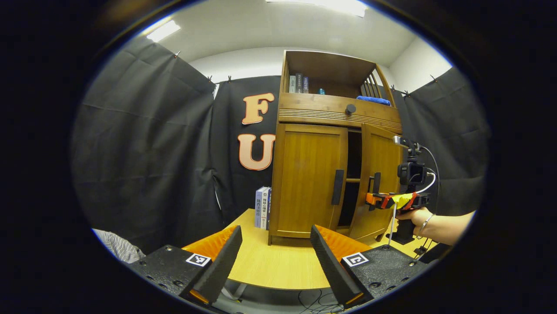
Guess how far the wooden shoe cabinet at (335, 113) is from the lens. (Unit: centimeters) 49.5 centimeters
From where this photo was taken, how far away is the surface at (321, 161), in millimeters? 500 millimeters
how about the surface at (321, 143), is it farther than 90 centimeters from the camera No
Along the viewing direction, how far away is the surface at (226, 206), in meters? 1.165 meters
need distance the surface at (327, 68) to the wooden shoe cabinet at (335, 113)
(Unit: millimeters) 535 millimeters
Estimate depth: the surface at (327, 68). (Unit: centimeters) 69.7 centimeters
